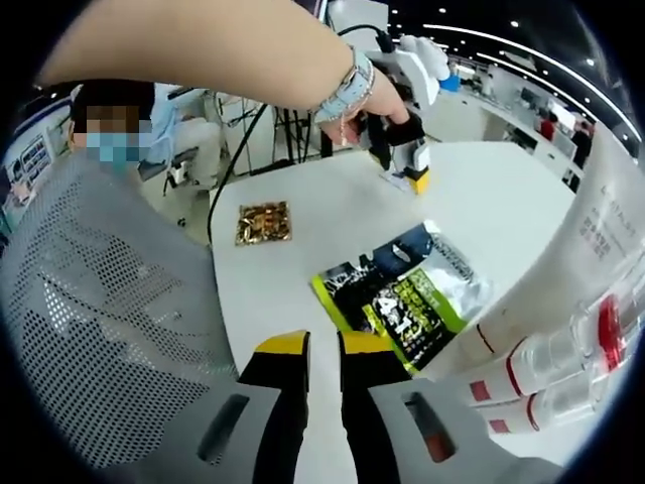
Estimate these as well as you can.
Input: Camera-wise, pixel (254, 192) or the small gold sachet seen at (264, 222), which is closer?
Output: small gold sachet seen at (264, 222)
Input: What is the distance between the camera and pixel (224, 364)? I need it in m. Just the number.
Output: 0.136
Input: Please identify which of the table seen at (333, 202) and pixel (358, 74) is nearest the camera.
Output: pixel (358, 74)
Input: Could you work out the distance between the small gold sachet seen at (264, 222) and the table seen at (333, 202)? I need it in m. Just the number.
Output: 0.088
Input: Could you figure out which of pixel (234, 186) and pixel (323, 414) is farther away?
Output: pixel (234, 186)
Input: Which is closest to the camera between pixel (273, 176) and pixel (339, 271)?
Output: pixel (339, 271)
Input: Please give distance of pixel (273, 176) from pixel (323, 414). I need it in m. Just the number.
Output: 0.303
